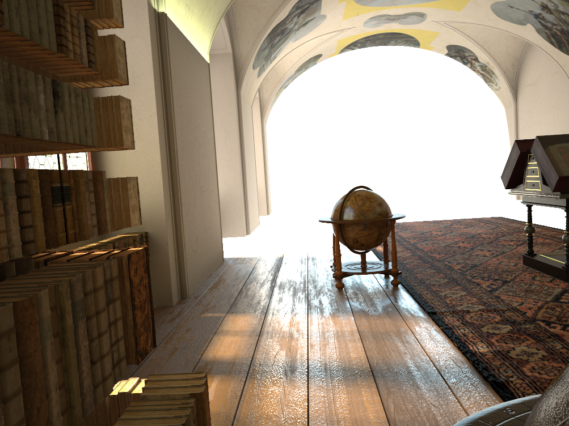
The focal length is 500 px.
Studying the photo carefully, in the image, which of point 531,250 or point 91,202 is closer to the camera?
point 91,202

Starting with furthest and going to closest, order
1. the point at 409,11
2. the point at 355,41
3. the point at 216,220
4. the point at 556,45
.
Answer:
the point at 355,41, the point at 409,11, the point at 556,45, the point at 216,220

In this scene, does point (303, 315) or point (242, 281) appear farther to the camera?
point (242, 281)

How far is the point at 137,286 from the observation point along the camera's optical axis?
2.65 m

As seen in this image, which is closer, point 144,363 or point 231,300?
point 144,363

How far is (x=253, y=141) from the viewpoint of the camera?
58.1 ft

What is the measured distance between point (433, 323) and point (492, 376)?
4.92 ft

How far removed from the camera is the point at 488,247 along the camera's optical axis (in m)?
9.74

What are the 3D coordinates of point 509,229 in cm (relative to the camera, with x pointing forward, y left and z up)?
(1227, -550, -41)

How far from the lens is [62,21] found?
2.04 m

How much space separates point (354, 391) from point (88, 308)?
2.31 metres

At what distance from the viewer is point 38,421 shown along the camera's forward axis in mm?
1700

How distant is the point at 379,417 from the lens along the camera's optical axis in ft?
10.9

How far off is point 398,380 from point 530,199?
4809mm

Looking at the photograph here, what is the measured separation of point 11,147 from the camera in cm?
263

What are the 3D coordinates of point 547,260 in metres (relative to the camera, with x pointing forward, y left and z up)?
(7.20, -3.78, -0.69)

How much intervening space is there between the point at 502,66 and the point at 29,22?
22.7 m

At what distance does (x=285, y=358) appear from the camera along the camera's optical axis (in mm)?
4520

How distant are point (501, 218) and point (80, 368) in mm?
14848

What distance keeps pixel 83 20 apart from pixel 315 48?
64.0ft

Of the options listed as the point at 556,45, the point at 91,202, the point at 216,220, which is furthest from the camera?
the point at 556,45

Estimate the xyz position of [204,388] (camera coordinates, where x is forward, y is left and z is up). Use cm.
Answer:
(257, 41, -90)

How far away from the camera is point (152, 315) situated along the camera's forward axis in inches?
112
